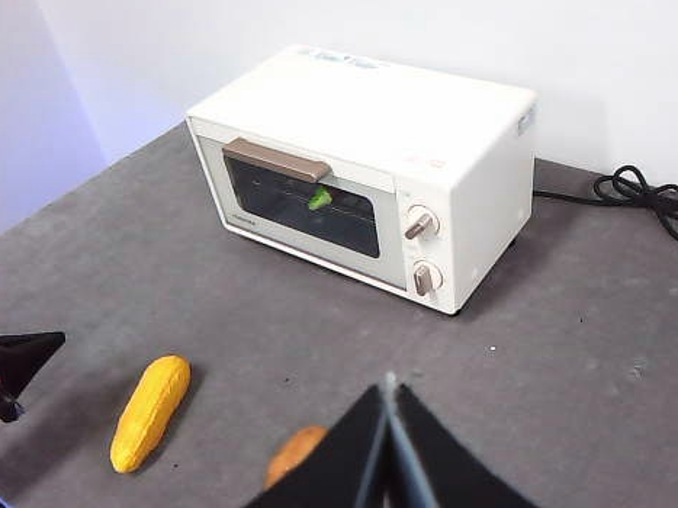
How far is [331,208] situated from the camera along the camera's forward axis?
0.737m

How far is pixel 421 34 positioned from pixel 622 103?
30.0 cm

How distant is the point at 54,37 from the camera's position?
5.077ft

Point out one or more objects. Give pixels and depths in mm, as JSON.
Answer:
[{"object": "oven", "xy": [352, 167], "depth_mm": 673}]

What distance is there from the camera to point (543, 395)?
65.5 cm

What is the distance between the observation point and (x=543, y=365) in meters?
0.684

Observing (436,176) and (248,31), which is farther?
(248,31)

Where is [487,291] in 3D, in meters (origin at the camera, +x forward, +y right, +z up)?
(0.778, 0.179, -0.045)

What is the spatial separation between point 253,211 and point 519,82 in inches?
16.13

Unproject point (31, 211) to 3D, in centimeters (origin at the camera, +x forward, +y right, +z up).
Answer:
(170.6, -76.2, 10.5)

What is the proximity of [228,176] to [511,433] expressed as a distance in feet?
1.499

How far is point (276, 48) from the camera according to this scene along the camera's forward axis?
1146mm

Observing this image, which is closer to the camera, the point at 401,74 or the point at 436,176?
the point at 436,176

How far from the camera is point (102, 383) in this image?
0.755 m

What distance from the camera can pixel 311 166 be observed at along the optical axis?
70.1 cm

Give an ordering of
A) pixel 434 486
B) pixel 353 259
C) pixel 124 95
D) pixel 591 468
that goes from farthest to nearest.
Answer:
pixel 124 95, pixel 353 259, pixel 591 468, pixel 434 486

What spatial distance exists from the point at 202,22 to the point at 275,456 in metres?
0.853

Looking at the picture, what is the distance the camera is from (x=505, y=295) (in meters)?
0.769
